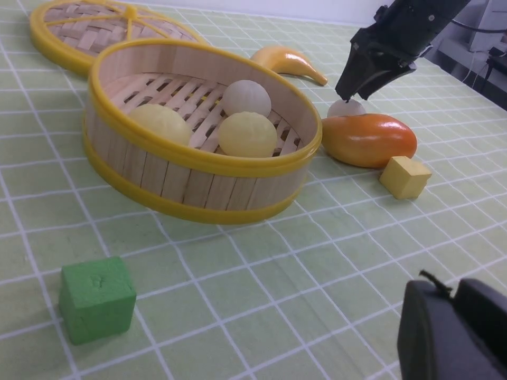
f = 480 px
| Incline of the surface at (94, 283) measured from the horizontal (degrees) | 1 |
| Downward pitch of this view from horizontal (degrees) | 35 |
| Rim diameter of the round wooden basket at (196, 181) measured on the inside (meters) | 0.213 |
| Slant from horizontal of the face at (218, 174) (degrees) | 87 |
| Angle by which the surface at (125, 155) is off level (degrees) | 87 |
